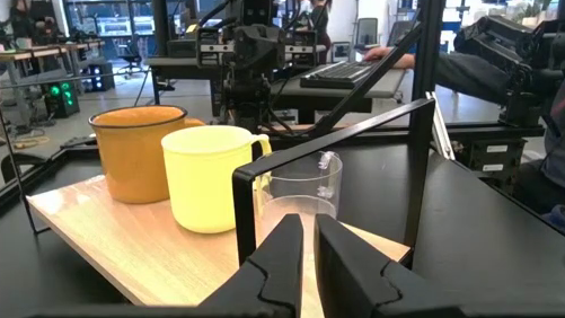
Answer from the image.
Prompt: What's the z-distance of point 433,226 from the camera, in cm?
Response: 45.4

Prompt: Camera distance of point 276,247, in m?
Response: 0.080

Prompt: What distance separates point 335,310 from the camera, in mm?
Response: 81

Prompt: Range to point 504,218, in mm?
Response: 468

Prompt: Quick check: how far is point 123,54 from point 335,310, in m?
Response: 5.701

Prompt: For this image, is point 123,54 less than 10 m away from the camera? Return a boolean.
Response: True

